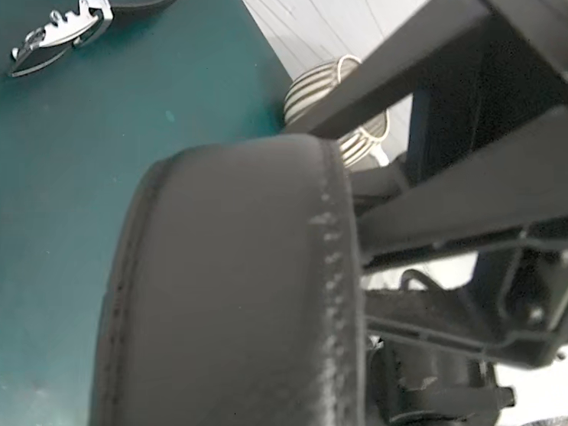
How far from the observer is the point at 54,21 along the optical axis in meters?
0.328

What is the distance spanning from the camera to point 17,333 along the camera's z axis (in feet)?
0.864

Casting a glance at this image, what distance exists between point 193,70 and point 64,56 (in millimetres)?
132

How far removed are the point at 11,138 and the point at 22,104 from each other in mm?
26

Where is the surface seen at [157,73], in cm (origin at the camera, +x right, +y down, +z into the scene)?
(-10.7, -10.7, 42.5)

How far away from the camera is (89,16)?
1.120ft

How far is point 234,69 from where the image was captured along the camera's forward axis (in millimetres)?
513

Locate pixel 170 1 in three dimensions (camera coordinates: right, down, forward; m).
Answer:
(-0.098, -0.164, 0.437)

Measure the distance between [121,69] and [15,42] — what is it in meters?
0.085

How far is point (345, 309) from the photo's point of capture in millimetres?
72

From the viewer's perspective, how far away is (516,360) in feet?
0.458

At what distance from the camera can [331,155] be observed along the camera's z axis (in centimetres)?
8.8

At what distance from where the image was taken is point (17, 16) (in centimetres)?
33.4

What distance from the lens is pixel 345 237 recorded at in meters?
0.078

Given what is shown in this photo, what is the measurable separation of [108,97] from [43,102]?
0.186 ft

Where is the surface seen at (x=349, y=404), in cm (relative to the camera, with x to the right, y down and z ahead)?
(0.8, 2.3, 6.7)

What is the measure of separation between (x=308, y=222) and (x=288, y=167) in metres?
0.011
